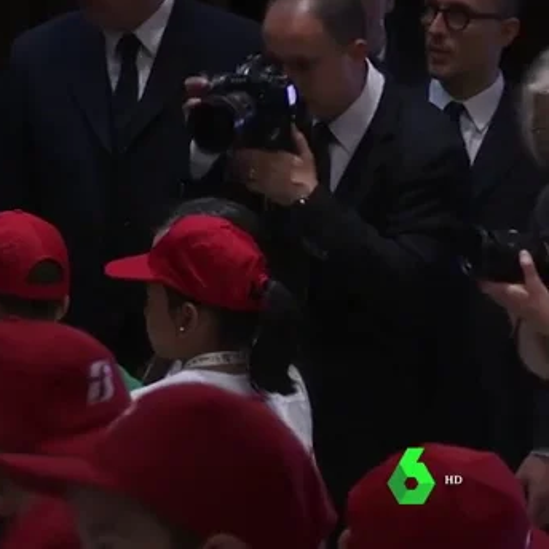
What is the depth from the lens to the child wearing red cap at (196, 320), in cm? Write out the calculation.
Edges: (238, 228), (309, 453)
True size across the line of sight ~ 32.0 cm
Size in pixels = sqrt((309 - 238)**2 + (453 - 228)**2) = 236 px
Focal length ~ 4020 px
Distance from the camera = focal length * true size / size in pixels = 4020 * 32.0 / 236 = 545.1 cm
